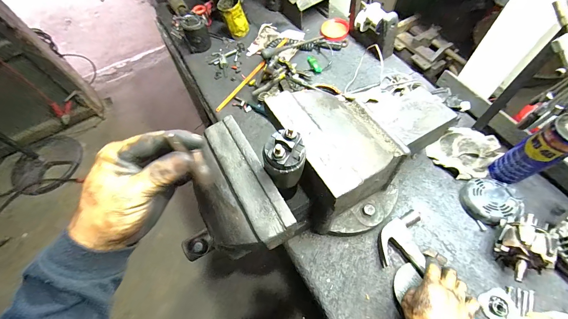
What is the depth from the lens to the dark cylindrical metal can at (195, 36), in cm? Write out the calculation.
Opposite edges: (188, 14), (203, 52)
Physical size parallel to the image plane ≈ 13.9 cm
Size in the image = √((203 − 188)² + (52 − 14)²) = 41 px
Focal length ≈ 260 px
Depth = focal length × physical size ÷ size in the image = 260 × 13.9 ÷ 41 = 88.1 cm
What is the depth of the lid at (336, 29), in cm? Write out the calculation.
Opposite edges: (320, 30), (349, 30)
Physical size parallel to the image plane ≈ 9.7 cm
Size in the image = 349 − 320 = 29 px
Depth = focal length × physical size ÷ size in the image = 260 × 9.7 ÷ 29 = 87.0 cm
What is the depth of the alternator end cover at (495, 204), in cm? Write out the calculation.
Opposite edges: (459, 200), (523, 201)
Physical size parallel to the image plane ≈ 13.7 cm
Size in the image = √((523 − 459)² + (201 − 200)²) = 64 px
Depth = focal length × physical size ÷ size in the image = 260 × 13.7 ÷ 64 = 55.7 cm
